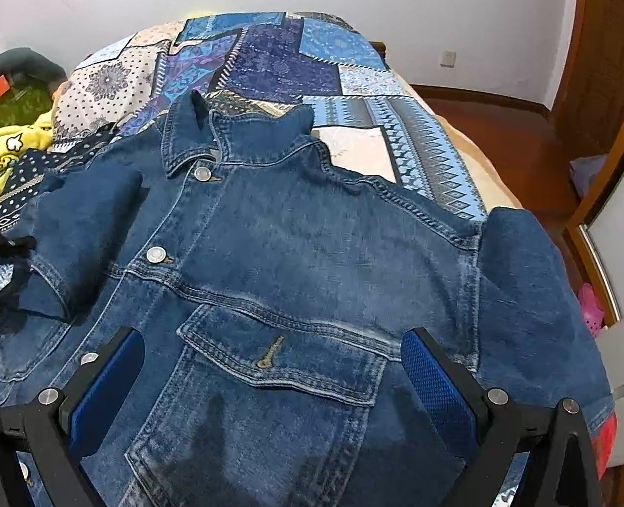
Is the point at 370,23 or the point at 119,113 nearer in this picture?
the point at 119,113

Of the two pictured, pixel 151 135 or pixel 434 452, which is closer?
pixel 434 452

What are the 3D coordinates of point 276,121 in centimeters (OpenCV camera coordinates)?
(-3.7, -14.9, 32.0)

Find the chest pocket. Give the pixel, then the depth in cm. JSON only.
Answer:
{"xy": [275, 379], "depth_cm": 16.4}

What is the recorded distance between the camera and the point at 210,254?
0.762ft

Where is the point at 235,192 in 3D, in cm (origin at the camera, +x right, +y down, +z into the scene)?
(-7.0, -5.7, 27.3)

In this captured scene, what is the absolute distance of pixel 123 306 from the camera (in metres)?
0.193

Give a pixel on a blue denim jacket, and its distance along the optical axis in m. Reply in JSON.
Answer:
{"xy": [280, 241], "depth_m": 0.246}

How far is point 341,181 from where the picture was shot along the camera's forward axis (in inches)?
11.15

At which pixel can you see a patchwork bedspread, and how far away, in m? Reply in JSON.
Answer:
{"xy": [280, 54], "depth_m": 0.492}

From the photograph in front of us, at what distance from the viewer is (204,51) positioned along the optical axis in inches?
19.28

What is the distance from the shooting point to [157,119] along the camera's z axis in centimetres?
29.5

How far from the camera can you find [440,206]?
263 millimetres

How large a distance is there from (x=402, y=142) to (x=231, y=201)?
21.0 centimetres

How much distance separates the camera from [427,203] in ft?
0.852

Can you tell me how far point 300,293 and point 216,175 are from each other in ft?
0.494

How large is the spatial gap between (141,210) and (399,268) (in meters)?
0.238

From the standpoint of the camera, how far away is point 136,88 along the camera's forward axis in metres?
0.486

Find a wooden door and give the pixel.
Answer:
(611,44)

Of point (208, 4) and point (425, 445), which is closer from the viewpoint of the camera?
point (425, 445)

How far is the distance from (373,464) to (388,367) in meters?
0.063
